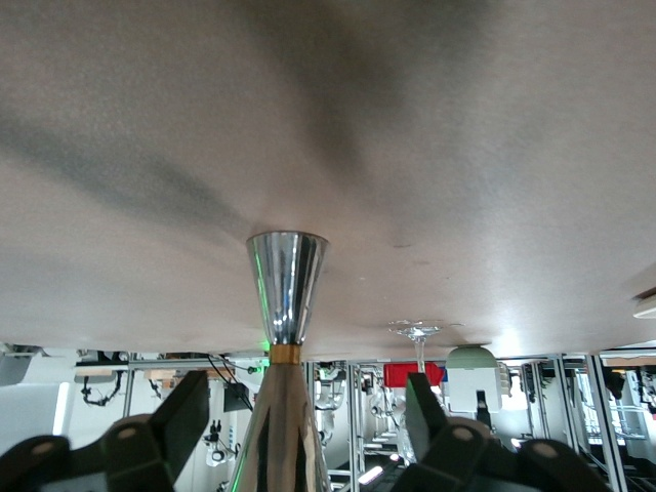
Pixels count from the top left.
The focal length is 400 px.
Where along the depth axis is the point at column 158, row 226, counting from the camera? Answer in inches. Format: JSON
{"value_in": 6.5}

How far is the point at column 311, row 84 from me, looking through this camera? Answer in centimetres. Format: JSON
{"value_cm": 8.7}

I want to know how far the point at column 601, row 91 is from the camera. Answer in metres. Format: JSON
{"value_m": 0.090}

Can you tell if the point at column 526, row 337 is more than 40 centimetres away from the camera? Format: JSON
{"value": true}

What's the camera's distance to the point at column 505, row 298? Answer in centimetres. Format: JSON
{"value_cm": 35.2}

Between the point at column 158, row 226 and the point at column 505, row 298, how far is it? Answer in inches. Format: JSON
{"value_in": 11.8}

